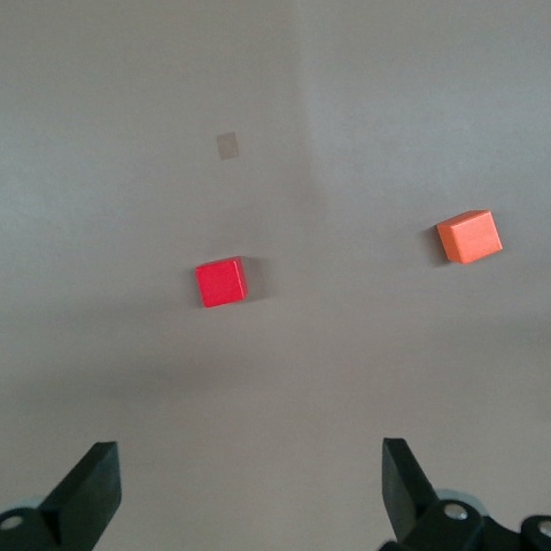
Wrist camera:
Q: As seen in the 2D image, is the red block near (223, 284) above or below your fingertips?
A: above
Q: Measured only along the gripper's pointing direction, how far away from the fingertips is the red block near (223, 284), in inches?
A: approximately 13.9 inches
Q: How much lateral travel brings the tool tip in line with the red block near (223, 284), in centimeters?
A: left 5.7 centimeters
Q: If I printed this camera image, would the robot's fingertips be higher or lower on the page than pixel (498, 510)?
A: higher
